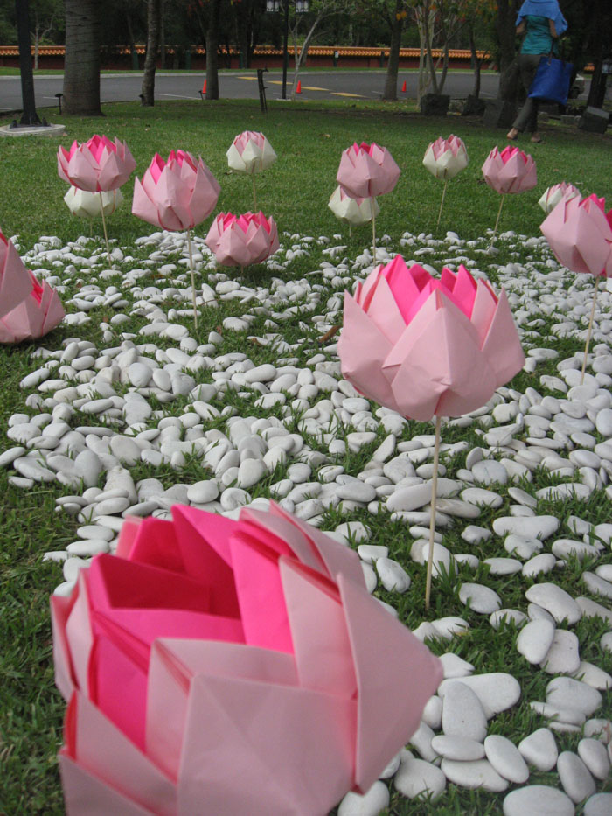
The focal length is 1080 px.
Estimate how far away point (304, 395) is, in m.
1.374
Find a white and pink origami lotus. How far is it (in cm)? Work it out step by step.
Position in the image: (427, 341)
Edges: (344, 327), (524, 357)
Size in pixels = √((524 - 344)² + (357 - 327)²) = 182 px
Real size ≈ 19.0 cm
Depth = focal length × real size / size in pixels = 1080 × 19.0 / 182 = 112.7 cm
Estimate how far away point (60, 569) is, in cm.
121.5
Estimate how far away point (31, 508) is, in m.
1.256
